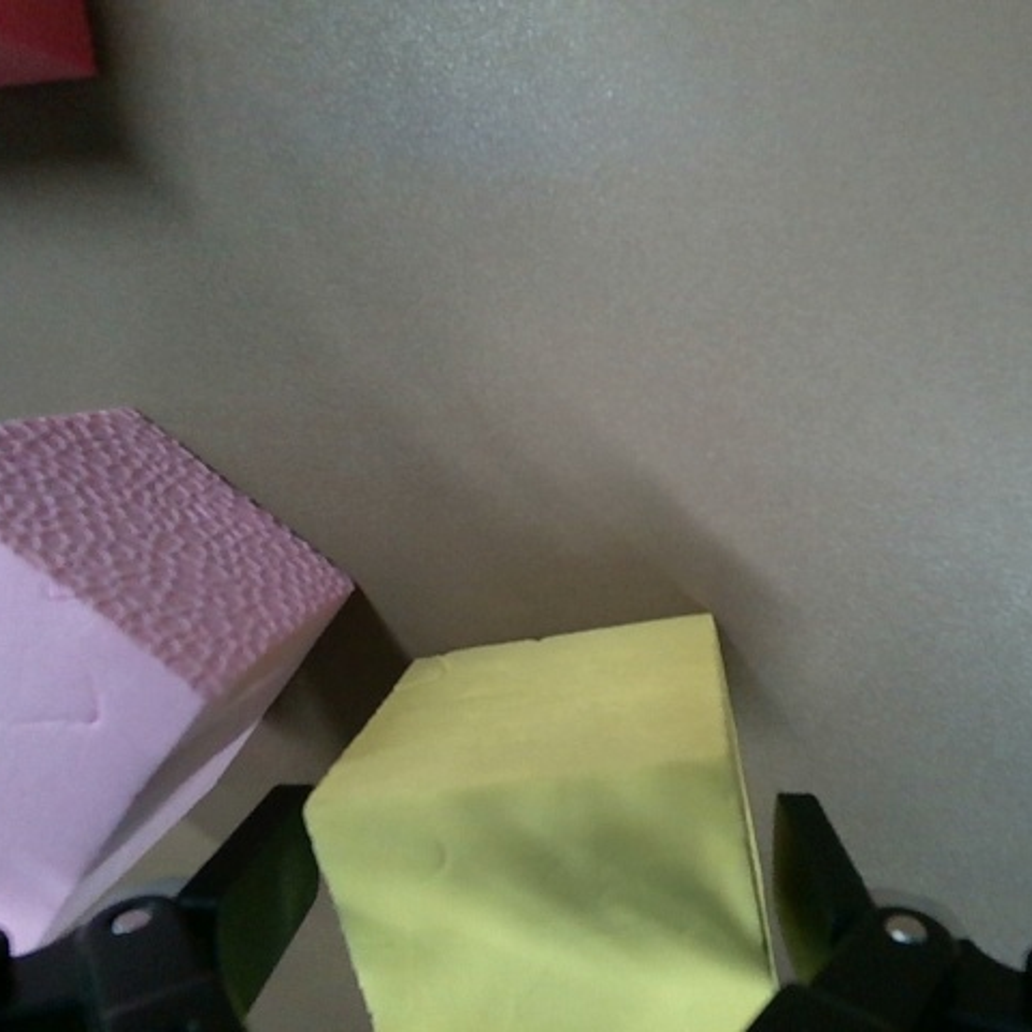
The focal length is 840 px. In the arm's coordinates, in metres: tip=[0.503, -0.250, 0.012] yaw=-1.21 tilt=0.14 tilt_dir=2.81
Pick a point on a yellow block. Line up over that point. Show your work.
Yellow block: pixel (532, 833)
Where the gripper would land: (545, 840)
Error right in the picture ≈ 0.005 m
Error up in the picture ≈ 0.028 m
Picture right, in the arm's axes = (cos(yaw), sin(yaw)) = (cos(-1.21), sin(-1.21)) = (0.353, -0.936)
Picture up, in the arm's axes = (-sin(yaw), cos(yaw)) = (0.936, 0.353)
Move = error right × picture right + error up × picture up = 0.005 × (0.353, -0.936) + 0.028 × (0.936, 0.353) = (0.028, 0.005) m
Goal = tip + move = (0.503, -0.250) + (0.028, 0.005) = (0.531, -0.245) m
Distance to move = √(0.028² + 0.005²) = 0.028 m
Lined up before the move (within 0.02 m)? 0.028 ≥ 0.02, so no
